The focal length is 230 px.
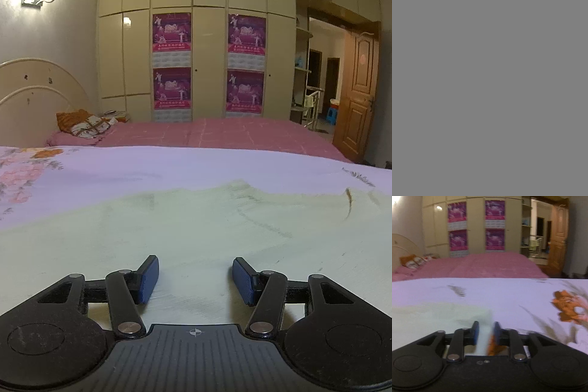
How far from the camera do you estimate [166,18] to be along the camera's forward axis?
172.7 cm

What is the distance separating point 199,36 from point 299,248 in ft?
7.689

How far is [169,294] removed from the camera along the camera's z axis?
0.127 meters

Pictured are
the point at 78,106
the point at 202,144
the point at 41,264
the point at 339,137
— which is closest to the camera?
the point at 41,264

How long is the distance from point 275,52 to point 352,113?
4.770 feet

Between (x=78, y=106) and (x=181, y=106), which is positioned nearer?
(x=78, y=106)

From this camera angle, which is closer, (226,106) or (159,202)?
(159,202)

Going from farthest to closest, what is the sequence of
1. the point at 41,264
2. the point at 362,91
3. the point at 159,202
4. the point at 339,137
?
the point at 339,137 → the point at 362,91 → the point at 159,202 → the point at 41,264

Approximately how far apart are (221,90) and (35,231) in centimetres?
232.1

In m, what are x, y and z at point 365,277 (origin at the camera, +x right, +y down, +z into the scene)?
(0.130, 0.060, 0.130)

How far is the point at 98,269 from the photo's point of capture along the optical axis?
13.9 centimetres

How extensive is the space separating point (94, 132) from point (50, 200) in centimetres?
145.9

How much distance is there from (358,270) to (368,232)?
5.9cm

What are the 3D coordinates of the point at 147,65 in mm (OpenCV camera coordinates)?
(-490, -1332, 1990)

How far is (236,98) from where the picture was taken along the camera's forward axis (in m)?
2.207

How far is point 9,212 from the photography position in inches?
7.53

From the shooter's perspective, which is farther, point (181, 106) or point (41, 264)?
point (181, 106)

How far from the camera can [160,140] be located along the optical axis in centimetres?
140.1

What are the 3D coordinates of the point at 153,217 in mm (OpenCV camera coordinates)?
(-36, 18, 188)

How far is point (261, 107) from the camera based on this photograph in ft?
7.376

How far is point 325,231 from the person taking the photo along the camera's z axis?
177 millimetres

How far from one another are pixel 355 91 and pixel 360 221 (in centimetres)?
321.4

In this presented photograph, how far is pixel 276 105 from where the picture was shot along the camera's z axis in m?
2.237
